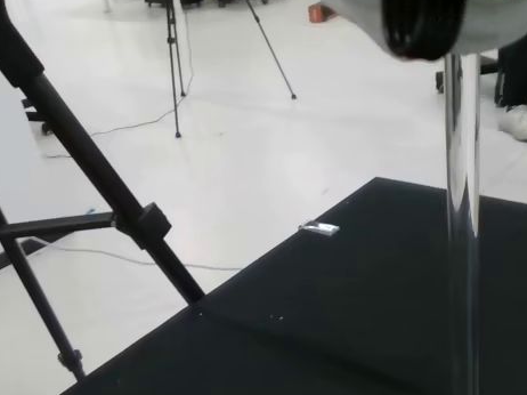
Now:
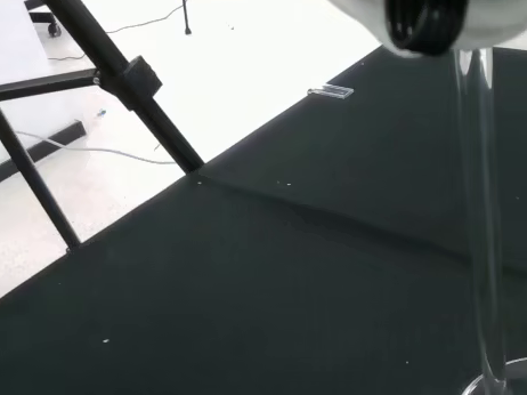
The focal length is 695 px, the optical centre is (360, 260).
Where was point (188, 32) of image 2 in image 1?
[179, 136]
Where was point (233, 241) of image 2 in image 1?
[231, 373]
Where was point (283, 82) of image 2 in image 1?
[268, 187]
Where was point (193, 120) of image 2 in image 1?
[180, 221]
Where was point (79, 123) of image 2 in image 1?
hidden
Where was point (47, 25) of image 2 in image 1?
[40, 124]
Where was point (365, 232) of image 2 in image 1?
[349, 367]
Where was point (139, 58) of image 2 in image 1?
[153, 205]
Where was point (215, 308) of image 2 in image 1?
out of view
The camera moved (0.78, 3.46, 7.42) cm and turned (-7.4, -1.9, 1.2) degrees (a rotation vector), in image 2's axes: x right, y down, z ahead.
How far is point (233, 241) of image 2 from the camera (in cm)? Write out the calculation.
In image 1: (231, 373)
Lens distortion: small
With the camera's turn undone = (231, 373) rotated by (7.4, 1.9, -1.2) degrees = (258, 284)
Parallax in y = 284 - 241 = 43 px
Pixels from centre = 284 - 260 = 24 px
Depth = (focal length * move down - pixels from centre * move ahead) / parallax = (695 * 3.46 - 24 * 7.42) / 43 = (2404.7 - 178.08) / 43 = 2226.62 / 43 = 51.8 cm
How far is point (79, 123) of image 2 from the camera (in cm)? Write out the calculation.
In image 1: hidden, so can't triangulate
Depth by eye: about 247.1 cm
